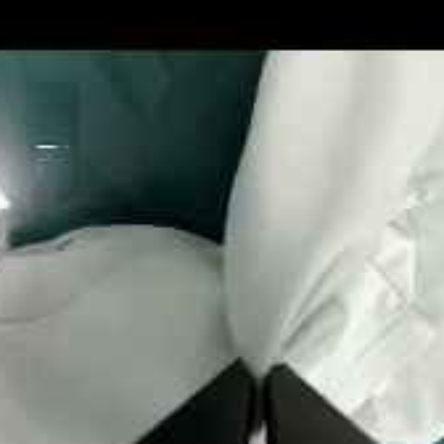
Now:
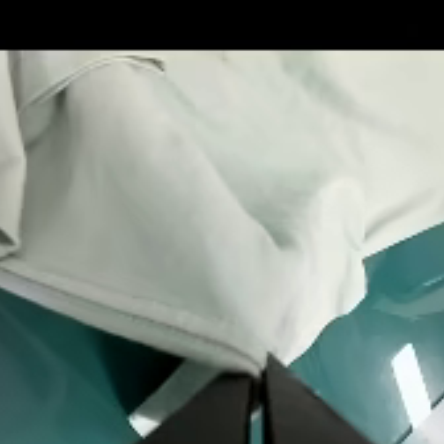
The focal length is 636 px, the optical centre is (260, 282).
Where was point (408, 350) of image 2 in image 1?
out of view
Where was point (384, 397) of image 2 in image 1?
out of view
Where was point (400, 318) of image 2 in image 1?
out of view
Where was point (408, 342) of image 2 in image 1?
out of view
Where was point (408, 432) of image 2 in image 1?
out of view
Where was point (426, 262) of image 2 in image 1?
out of view
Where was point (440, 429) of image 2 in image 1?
out of view
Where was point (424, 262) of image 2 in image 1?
out of view
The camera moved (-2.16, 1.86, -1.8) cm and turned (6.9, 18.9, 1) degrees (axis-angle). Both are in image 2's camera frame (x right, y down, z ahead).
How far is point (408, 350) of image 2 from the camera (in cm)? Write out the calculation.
Match in image 1: out of view, so can't triangulate
Depth ≈ 45.9 cm
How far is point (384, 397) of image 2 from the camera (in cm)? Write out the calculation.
Match in image 1: out of view, so can't triangulate
Depth ≈ 44.8 cm
